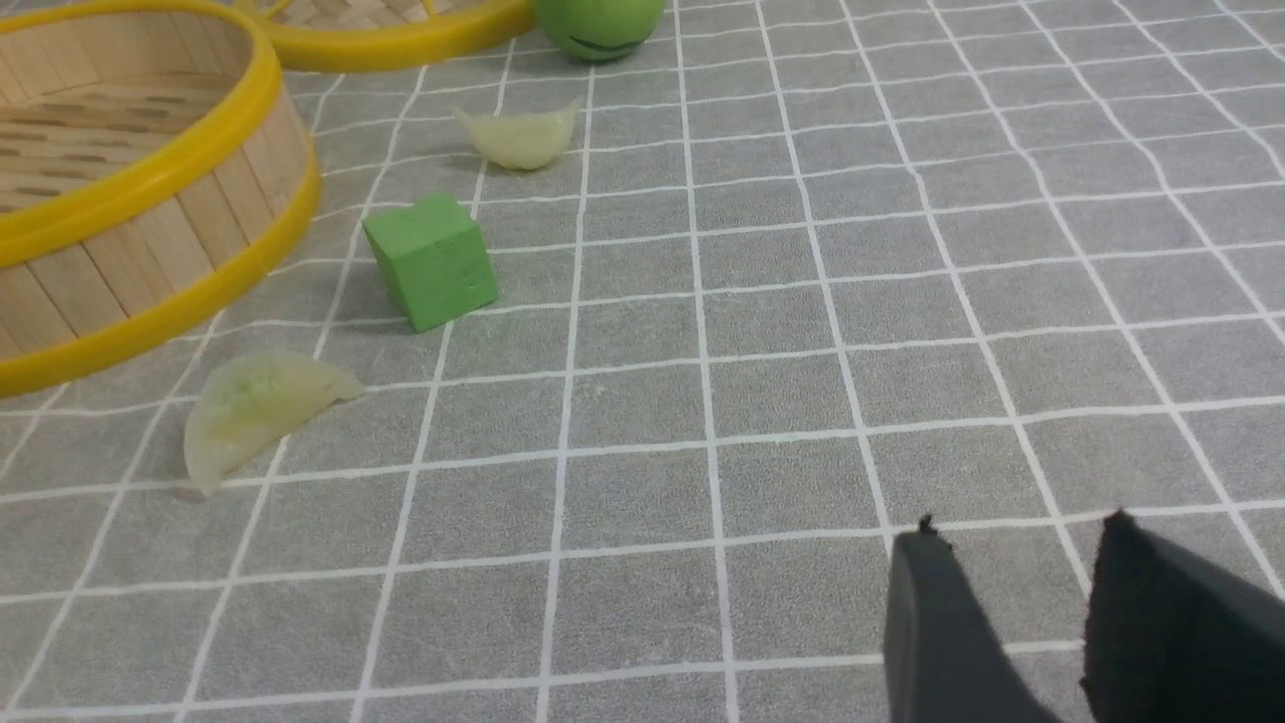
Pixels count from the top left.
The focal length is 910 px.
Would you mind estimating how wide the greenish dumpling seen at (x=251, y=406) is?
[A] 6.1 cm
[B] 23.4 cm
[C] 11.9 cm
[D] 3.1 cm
[D] 3.1 cm
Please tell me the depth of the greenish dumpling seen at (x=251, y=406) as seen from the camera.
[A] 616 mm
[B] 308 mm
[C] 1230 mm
[B] 308 mm
